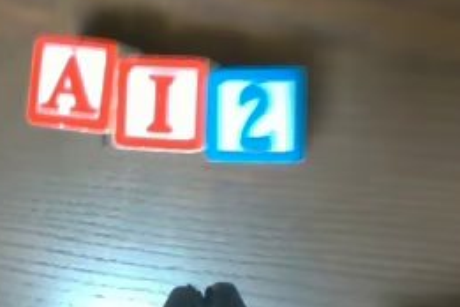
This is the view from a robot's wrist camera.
Question: Please state how far the red-marked cube seen at x=73, y=60 has to travel left/right, up/down and forward/back, in directions relative to the camera, to get to the block seen at x=258, y=94. In centimeters, please.
Answer: 6.1 cm right, 1.2 cm down, 1.3 cm back

Question: Is the measured width of the block seen at x=258, y=94 below 7 cm? True or false?
Answer: True

